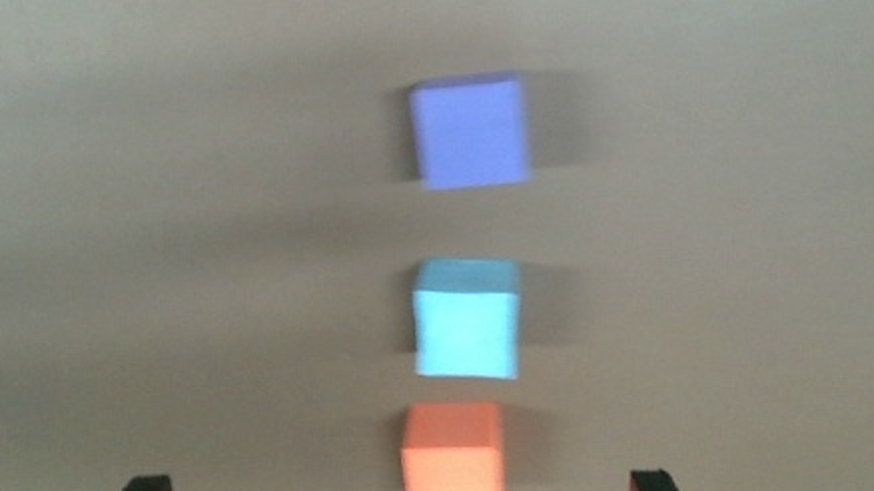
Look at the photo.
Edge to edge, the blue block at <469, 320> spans 68 millimeters.
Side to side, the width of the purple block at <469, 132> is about 64 millimeters.
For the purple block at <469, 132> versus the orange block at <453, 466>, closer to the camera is the purple block.
